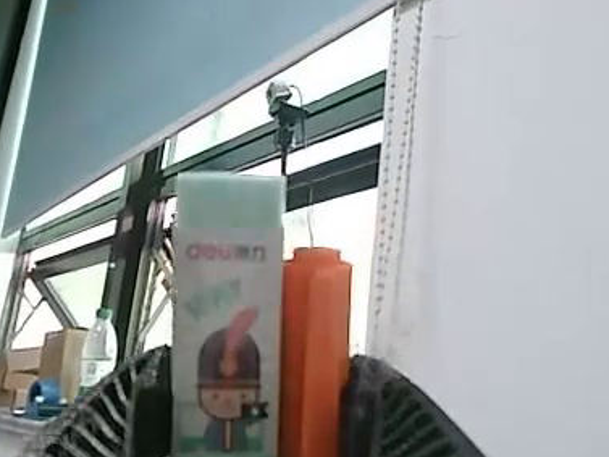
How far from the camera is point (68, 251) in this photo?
8.344 ft

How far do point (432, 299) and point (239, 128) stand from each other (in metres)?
1.002

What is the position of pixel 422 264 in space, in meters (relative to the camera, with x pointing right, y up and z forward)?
(0.121, -0.036, 0.746)

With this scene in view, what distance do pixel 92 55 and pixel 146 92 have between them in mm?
559

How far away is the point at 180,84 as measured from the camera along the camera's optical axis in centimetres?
144.6

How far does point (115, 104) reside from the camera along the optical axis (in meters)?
1.768

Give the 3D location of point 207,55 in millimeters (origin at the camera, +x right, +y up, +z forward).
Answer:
(-183, 326, 1372)

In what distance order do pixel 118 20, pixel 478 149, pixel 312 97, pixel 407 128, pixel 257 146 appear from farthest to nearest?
pixel 118 20 > pixel 257 146 > pixel 312 97 > pixel 407 128 > pixel 478 149

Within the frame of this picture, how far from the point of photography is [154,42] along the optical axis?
1.651 meters

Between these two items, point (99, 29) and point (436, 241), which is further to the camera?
point (99, 29)

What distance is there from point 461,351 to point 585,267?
0.456 feet

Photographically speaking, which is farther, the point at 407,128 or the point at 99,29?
the point at 99,29

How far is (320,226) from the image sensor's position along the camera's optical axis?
1306 mm

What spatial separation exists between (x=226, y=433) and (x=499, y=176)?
607 mm

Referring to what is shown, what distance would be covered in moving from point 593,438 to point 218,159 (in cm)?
126.1

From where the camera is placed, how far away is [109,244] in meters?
2.229

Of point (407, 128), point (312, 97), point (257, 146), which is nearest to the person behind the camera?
point (407, 128)

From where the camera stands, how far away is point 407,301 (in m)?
0.748

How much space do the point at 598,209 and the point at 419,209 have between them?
0.213 metres

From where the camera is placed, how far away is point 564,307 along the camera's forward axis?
0.596m

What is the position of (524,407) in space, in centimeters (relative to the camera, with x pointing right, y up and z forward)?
(17.8, -14.5, 59.4)

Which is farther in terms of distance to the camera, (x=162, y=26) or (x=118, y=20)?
(x=118, y=20)

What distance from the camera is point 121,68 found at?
180.4cm
